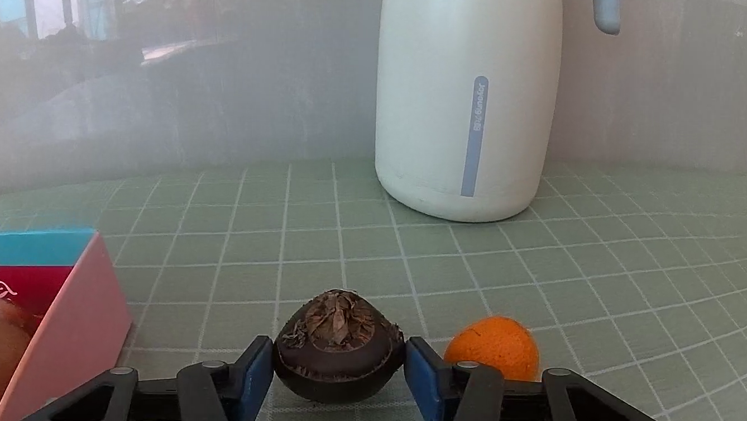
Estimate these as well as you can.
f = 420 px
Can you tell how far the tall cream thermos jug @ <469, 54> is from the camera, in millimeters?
211

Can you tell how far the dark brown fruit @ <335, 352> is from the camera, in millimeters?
129

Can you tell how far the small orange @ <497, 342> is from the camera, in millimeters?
141

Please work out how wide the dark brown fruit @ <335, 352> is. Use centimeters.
3.9

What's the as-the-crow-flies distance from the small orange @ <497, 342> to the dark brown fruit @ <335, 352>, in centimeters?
5.9

